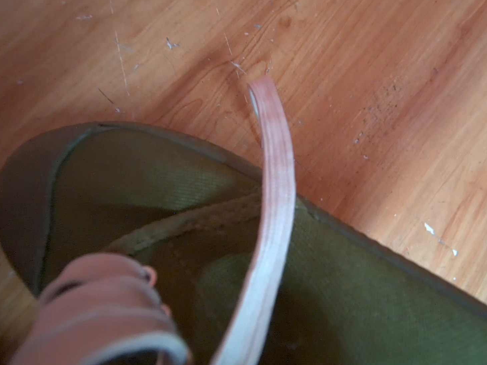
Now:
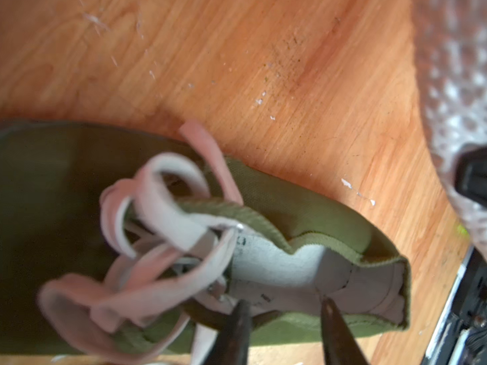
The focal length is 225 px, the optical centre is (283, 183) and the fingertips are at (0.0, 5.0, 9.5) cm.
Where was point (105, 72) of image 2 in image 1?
[237, 108]
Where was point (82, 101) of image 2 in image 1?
[217, 129]
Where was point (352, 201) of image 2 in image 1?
[433, 247]
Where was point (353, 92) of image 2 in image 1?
[444, 139]
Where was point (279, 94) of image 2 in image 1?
[374, 135]
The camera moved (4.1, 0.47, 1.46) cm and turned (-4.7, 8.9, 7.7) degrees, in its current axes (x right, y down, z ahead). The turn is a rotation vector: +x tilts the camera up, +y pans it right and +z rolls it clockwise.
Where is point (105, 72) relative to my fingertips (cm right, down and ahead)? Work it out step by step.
In image 1: (237, 108)
Lens distortion: small
Without the rotation = (237, 108) rotated by (4.7, -8.9, -7.7) degrees = (185, 92)
Disparity in x = 185 - 105 = 80 px
Pixels from centre = 185 - 283 = -98 px
Depth = (focal length * move right - pixels from centre * move ahead) / disparity = (225 * 4.1 - (-98) * 1.46) / 80 = (922.5 - (-143.08)) / 80 = 1065.58 / 80 = 13.3 cm
Right of the camera ≈ -10.6 cm
Down from the camera ≈ -6.1 cm
From the fingertips = (right, down, depth) - fingertips = (-10.6, -6.1, 13.3) - (0.0, 5.0, 9.5) = (-10.6, -11.1, 3.8) cm
Would closing now pinch that exact spot? no
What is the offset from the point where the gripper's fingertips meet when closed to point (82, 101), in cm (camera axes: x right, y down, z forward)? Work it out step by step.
In image 1: (217, 129)
Lens distortion: small
Without the rotation = (217, 129) rotated by (4.7, -8.9, -7.7) degrees = (166, 118)
Disparity in x = 166 - 82 = 84 px
Pixels from centre = 166 - 283 = -117 px
Depth = (focal length * move right - pixels from centre * move ahead) / disparity = (225 * 4.1 - (-117) * 1.46) / 84 = (922.5 - (-170.82)) / 84 = 1093.32 / 84 = 13.0 cm
Right of the camera ≈ -11.7 cm
Down from the camera ≈ -4.4 cm
From the fingertips = (right, down, depth) - fingertips = (-11.7, -4.4, 13.0) - (0.0, 5.0, 9.5) = (-11.7, -9.4, 3.5) cm
Would closing now pinch that exact spot? no
